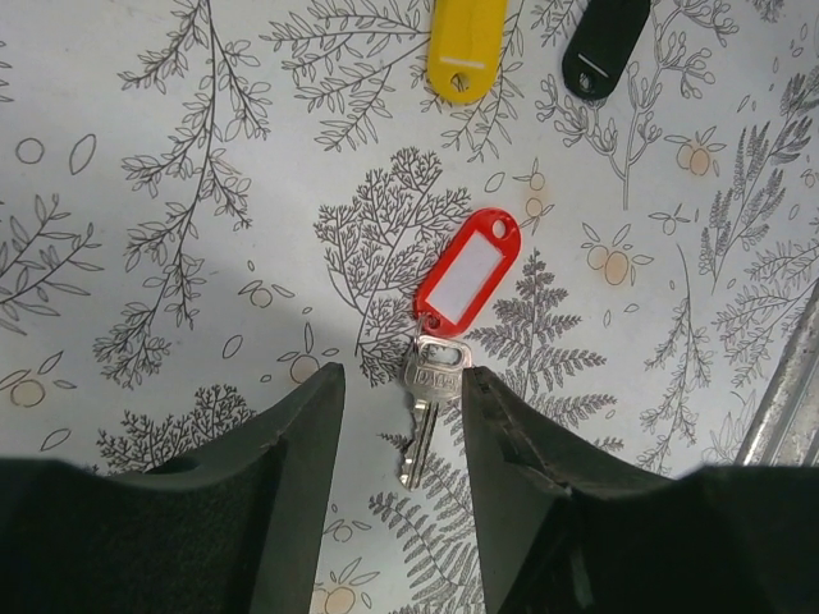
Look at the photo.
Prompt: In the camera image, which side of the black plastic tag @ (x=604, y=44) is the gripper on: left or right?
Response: left

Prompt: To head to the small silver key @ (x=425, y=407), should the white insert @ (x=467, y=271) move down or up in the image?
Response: down

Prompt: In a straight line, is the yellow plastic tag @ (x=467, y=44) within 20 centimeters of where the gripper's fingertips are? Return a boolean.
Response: true

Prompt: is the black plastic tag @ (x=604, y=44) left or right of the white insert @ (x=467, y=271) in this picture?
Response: right

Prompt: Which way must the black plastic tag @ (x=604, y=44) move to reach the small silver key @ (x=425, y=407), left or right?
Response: left

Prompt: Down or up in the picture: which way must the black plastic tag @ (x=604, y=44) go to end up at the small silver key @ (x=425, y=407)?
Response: down

